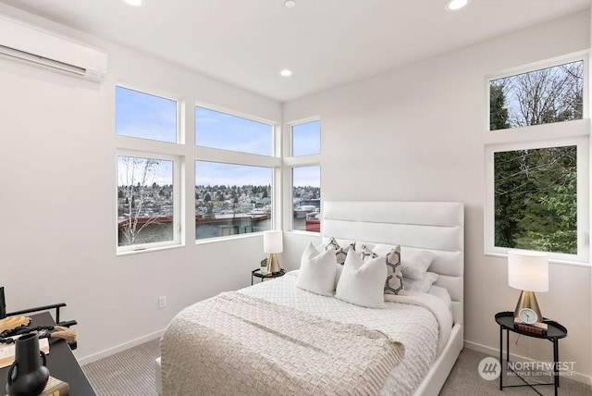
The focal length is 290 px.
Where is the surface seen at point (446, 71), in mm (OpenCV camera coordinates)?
(1549, -1301, 2951)

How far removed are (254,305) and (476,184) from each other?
2345 millimetres

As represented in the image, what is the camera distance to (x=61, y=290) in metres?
2.46

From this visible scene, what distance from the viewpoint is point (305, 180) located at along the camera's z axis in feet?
14.3

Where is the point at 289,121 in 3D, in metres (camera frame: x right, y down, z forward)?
(-0.09, -1.17, 4.40)

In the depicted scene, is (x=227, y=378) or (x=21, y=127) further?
(x=21, y=127)

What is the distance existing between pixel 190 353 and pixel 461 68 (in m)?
3.41

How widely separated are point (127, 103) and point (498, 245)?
3.97 metres

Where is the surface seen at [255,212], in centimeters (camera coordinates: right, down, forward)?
(-61, 22, 436)

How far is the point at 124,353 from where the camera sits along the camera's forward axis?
2.74 m

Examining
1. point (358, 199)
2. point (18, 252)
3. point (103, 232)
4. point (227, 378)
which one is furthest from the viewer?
point (358, 199)

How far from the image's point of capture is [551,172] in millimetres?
2506

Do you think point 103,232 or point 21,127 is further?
point 103,232

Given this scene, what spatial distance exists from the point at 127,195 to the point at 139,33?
5.11ft

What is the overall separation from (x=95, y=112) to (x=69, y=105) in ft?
0.63

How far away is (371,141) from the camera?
3539 millimetres

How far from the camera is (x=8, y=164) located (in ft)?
7.30

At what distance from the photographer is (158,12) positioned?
2.30m

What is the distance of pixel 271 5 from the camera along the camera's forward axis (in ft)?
7.24

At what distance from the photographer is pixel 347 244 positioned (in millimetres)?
3170

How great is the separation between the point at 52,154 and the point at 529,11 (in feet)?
13.4

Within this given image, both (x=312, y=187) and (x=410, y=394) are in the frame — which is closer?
(x=410, y=394)

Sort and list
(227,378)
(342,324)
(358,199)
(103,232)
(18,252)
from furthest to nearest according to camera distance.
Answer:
(358,199) > (103,232) > (18,252) > (342,324) > (227,378)
